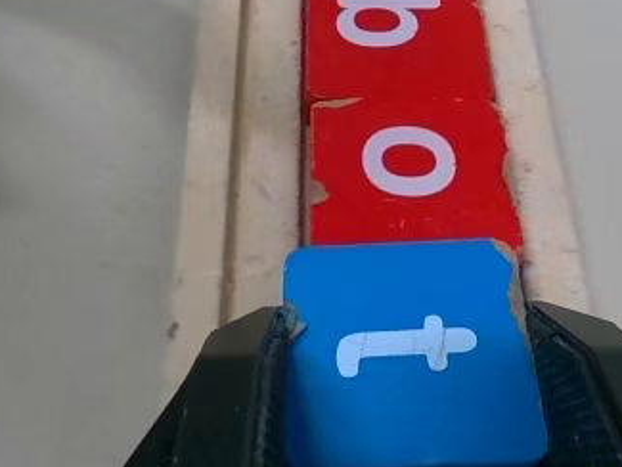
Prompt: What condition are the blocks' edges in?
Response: Chipped and worn

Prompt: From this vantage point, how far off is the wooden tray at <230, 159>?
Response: The depth is 124 millimetres.

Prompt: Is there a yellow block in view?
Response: No

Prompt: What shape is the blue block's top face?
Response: Roughly square

